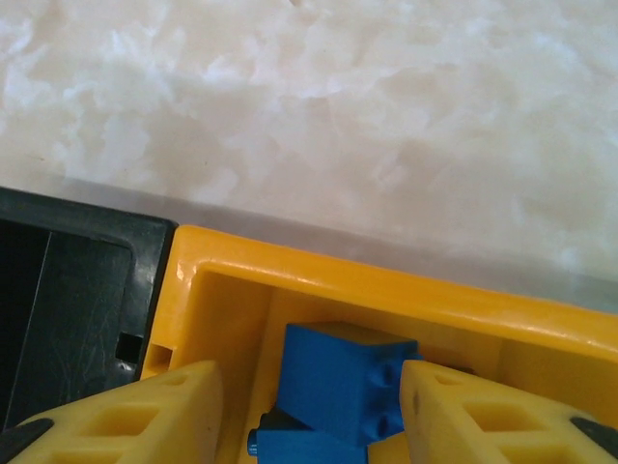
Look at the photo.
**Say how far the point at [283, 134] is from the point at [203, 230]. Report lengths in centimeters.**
9.5 cm.

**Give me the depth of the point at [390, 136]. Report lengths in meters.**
0.171 m.

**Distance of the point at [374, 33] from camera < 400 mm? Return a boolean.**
True

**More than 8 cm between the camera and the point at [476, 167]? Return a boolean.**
True

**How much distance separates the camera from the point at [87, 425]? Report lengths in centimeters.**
6.3 cm.

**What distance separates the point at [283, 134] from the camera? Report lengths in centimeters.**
17.9 cm.

